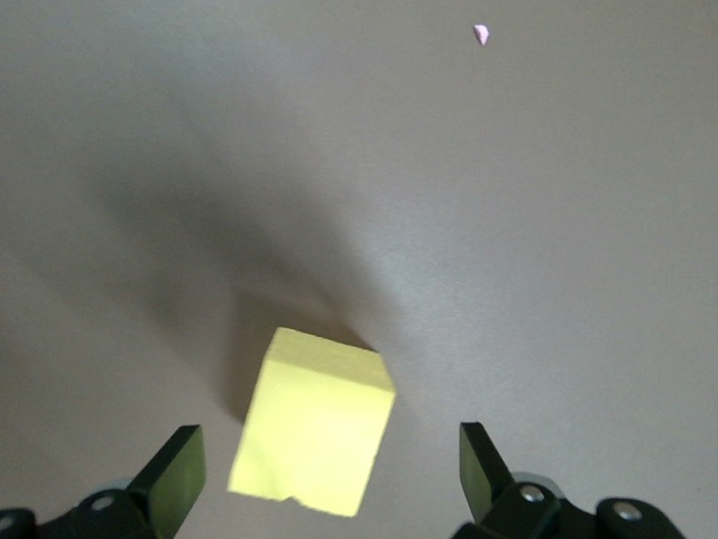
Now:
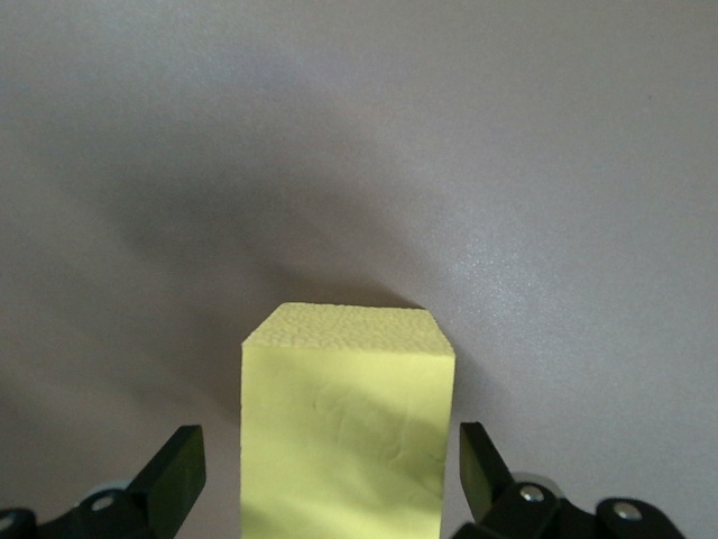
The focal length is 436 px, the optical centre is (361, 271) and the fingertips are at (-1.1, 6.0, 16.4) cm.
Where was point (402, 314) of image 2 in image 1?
[362, 354]
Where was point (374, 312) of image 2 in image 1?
[343, 348]
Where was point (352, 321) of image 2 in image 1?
[330, 353]
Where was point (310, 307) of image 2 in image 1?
[300, 334]
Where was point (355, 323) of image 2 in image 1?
[332, 356]
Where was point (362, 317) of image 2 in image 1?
[336, 351]
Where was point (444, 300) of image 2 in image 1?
[391, 346]
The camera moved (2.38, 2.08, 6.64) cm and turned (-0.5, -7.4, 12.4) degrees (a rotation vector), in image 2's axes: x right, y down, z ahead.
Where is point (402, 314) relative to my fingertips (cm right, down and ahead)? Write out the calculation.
Same point in image 1: (362, 354)
Lens distortion: small
With the camera's turn undone = (362, 354) rotated by (0.5, 7.4, -12.4) degrees = (436, 343)
Shift in x = 436 − 402 = 34 px
Pixels from centre = 436 − 361 = 75 px
Depth = (focal length × move right − pixels from centre × move ahead) ÷ shift = (436 × 2.38 − 75 × 6.64) ÷ 34 = (1037.68 − 498) ÷ 34 = 539.68 ÷ 34 = 15.9 cm
Right of the camera = (x − centre x) × depth ÷ focal length = (402 − 361) × 15.9 ÷ 436 = 1.5 cm
Down from the camera = (y − centre y) × depth ÷ focal length = (314 − 271) × 15.9 ÷ 436 = 1.6 cm
From the fingertips = (right, down, depth) − fingertips = (1.5, 1.6, 15.9) − (-1.1, 6.0, 16.4) = (2.6, -4.4, -0.5) cm
Between the fingers? no
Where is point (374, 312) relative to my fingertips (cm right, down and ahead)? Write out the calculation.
Same point in image 1: (343, 348)
Lens distortion: small
With the camera's turn undone = (343, 348) rotated by (0.5, 7.4, -12.4) degrees = (416, 340)
Shift in x = 416 − 374 = 42 px
Pixels from centre = 416 − 361 = 55 px
Depth = (focal length × move right − pixels from centre × move ahead) ÷ shift = (436 × 2.38 − 55 × 6.64) ÷ 42 = (1037.68 − 365.2) ÷ 42 = 672.48 ÷ 42 = 16.0 cm
Right of the camera = (x − centre x) × depth ÷ focal length = (374 − 361) × 16.0 ÷ 436 = 0.5 cm
Down from the camera = (y − centre y) × depth ÷ focal length = (312 − 271) × 16.0 ÷ 436 = 1.5 cm
From the fingertips = (right, down, depth) − fingertips = (0.5, 1.5, 16.0) − (-1.1, 6.0, 16.4) = (1.6, -4.5, -0.4) cm
Between the fingers? no
